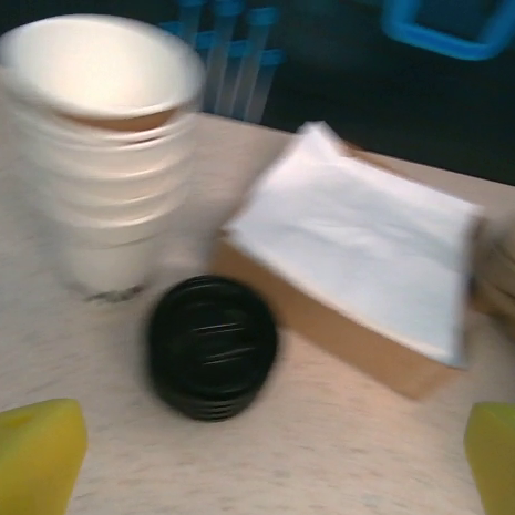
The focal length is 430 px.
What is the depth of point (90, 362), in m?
0.298
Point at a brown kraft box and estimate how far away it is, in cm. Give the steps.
Position in the image: (335, 332)
Opposite edges: (214, 256), (437, 386)
Apparent size = √((437 - 214)² + (386 - 256)²) = 258 px
True size ≈ 19.6 cm
Depth = focal length × true size / apparent size = 430 × 19.6 / 258 = 32.7 cm
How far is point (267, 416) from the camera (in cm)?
30.8
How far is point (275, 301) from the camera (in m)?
0.335
